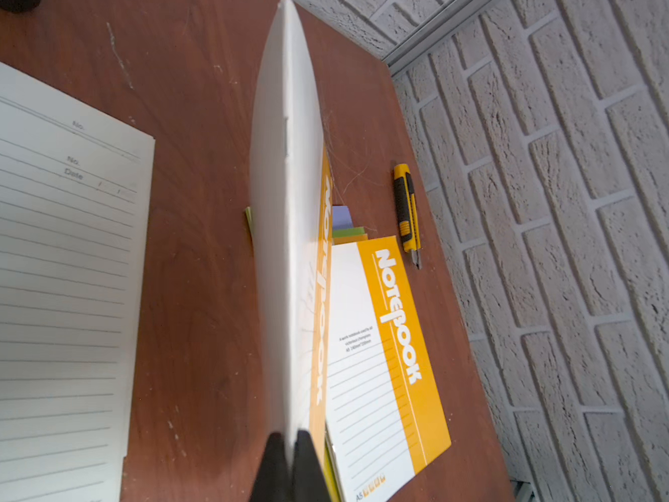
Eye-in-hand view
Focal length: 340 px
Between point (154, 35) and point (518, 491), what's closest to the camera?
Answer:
point (154, 35)
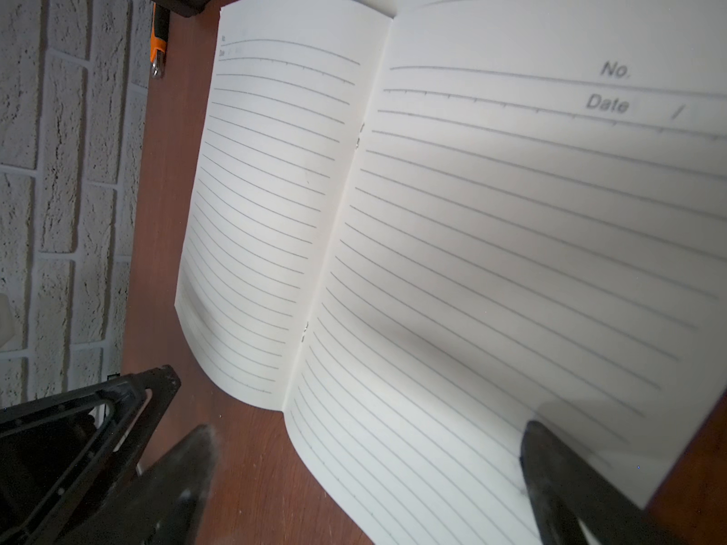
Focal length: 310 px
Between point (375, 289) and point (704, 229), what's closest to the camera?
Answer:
point (704, 229)
